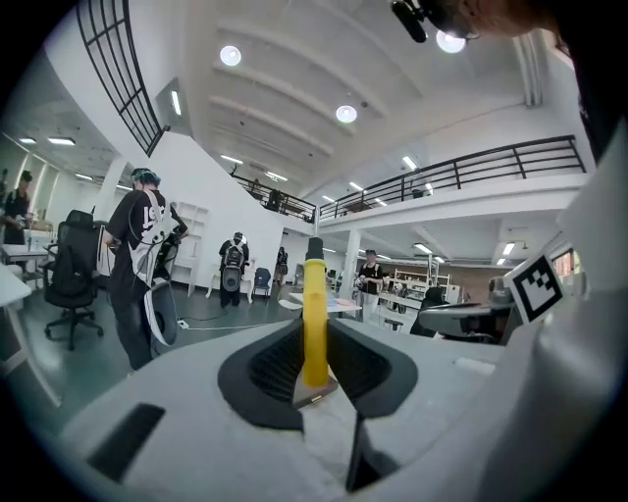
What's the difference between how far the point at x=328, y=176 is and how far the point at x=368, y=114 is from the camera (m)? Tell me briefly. Roughly 2.53 meters.
